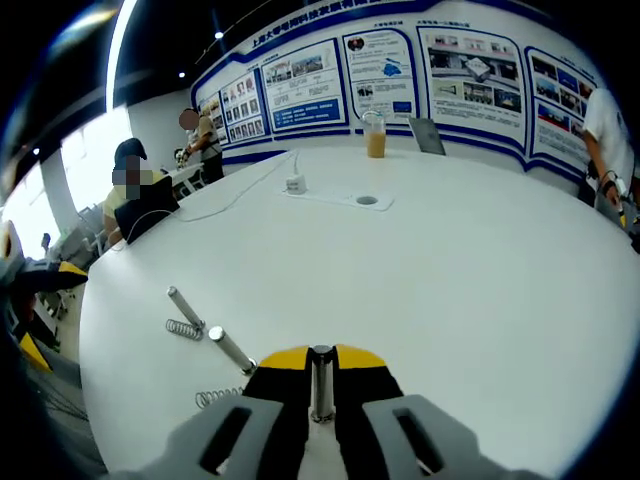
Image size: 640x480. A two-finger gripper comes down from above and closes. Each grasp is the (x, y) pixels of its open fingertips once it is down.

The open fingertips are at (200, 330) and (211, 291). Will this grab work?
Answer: No

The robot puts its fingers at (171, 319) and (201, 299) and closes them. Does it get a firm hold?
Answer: Yes

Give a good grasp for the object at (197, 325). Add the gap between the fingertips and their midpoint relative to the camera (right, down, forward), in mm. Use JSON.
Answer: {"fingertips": [[168, 313], [206, 308]], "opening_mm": 53, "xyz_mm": [-142, 66, 176]}

